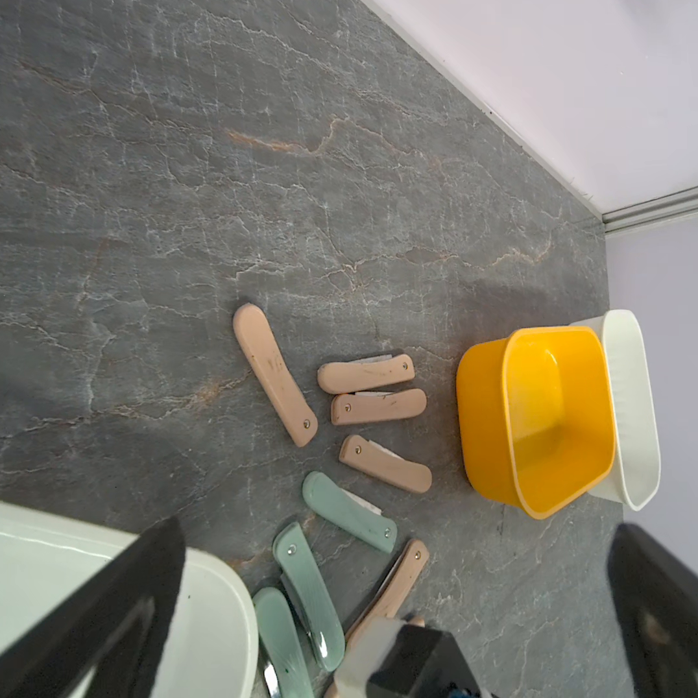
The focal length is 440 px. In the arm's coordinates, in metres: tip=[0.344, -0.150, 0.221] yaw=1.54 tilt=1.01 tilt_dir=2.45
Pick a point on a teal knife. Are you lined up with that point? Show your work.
Teal knife: at (357, 516)
Spot straight below the gripper: (117, 479)
Offset right in the image ≈ 0.161 m
Offset up in the image ≈ -0.034 m
Image right, in the arm's axes = (cos(yaw), sin(yaw)) = (cos(1.54), sin(1.54)) = (0.031, 1.000)
Image up, in the arm's axes = (-sin(yaw), cos(yaw)) = (-1.000, 0.031)
Move = offset right * image right + offset up * image up = 0.161 * (0.031, 1.000) + (-0.034) * (-1.000, 0.031) = (0.039, 0.160) m
Target = tip + move = (0.344, -0.150) + (0.039, 0.160) = (0.383, 0.010) m
Length of the move = sqrt(0.039^2 + 0.160^2) = 0.165 m
Lined up (within 0.02 m)? 0.165 >= 0.02, so no
